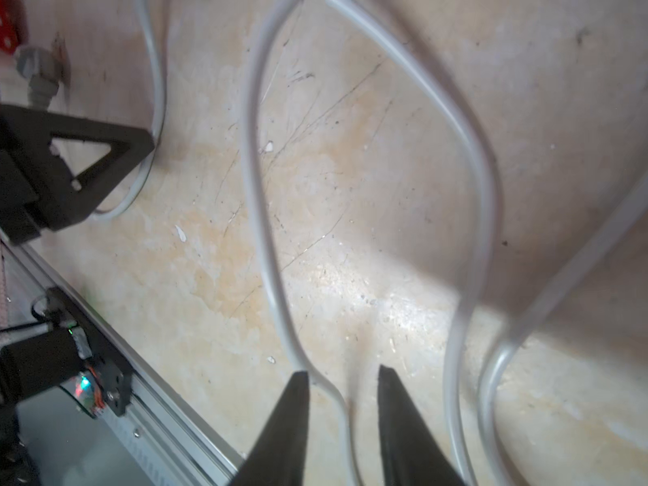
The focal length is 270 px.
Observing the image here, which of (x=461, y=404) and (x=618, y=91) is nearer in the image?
(x=618, y=91)

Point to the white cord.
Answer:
(262, 236)

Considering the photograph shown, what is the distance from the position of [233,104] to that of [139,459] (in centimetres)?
40.1

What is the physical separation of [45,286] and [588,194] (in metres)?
0.610

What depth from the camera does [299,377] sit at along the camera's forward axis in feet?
0.290

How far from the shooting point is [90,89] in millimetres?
286

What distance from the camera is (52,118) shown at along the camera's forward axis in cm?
18.0

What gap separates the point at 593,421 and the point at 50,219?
307 millimetres

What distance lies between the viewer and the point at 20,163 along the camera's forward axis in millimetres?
168

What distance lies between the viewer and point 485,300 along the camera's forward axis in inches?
5.00

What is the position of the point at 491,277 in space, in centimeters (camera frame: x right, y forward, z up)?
(7.9, 12.4, -1.5)

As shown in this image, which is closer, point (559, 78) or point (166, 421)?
point (559, 78)

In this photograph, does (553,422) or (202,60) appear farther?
(202,60)

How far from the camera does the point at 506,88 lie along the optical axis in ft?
0.363

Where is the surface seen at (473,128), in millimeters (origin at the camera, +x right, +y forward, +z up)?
(68, 119, 48)

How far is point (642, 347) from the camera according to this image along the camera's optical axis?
100 mm

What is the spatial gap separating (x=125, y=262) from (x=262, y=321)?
19.0cm

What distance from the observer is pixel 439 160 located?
129 millimetres
